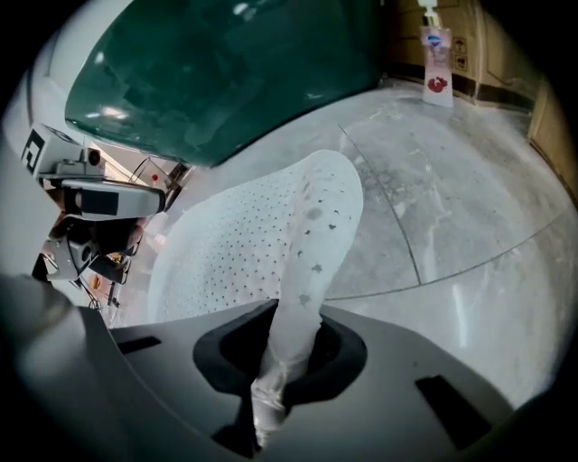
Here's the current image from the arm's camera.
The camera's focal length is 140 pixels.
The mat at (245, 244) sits 6.5 inches from the camera.
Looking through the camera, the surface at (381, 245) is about 4.4 inches away.
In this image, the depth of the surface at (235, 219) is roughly 7.8 inches.
